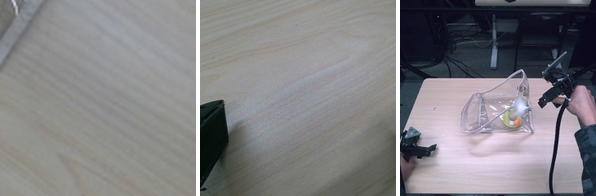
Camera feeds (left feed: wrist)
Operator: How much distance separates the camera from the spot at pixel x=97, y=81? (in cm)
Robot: The spot at pixel x=97, y=81 is at a depth of 34.4cm.
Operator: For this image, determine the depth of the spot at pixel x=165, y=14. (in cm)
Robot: From the viewpoint of this photo, the spot at pixel x=165, y=14 is 36.3cm away.
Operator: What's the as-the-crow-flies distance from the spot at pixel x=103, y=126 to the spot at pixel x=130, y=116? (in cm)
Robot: The real-world distance between the spot at pixel x=103, y=126 and the spot at pixel x=130, y=116 is approximately 2.3cm.
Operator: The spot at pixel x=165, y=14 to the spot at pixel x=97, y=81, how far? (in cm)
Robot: The vector from the spot at pixel x=165, y=14 to the spot at pixel x=97, y=81 has a length of 7.7cm.
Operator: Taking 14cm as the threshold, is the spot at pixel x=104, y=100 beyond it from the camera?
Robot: yes
